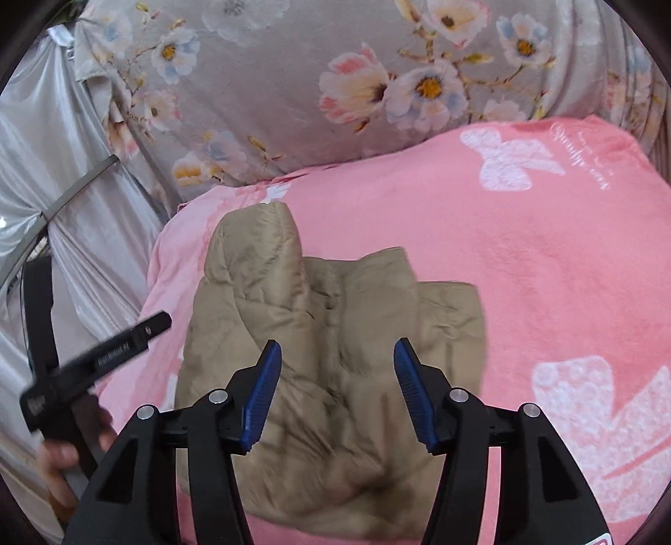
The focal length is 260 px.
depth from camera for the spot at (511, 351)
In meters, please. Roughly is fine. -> 0.22
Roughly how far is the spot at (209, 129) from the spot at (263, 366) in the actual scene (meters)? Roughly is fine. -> 0.75
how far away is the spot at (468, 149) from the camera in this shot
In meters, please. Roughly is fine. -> 0.50
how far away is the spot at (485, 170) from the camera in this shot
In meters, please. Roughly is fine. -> 0.43
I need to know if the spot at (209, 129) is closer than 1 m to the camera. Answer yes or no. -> Yes.
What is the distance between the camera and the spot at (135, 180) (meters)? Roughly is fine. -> 0.61
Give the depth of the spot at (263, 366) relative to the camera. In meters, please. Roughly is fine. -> 0.09
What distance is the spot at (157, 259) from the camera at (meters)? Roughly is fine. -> 0.69
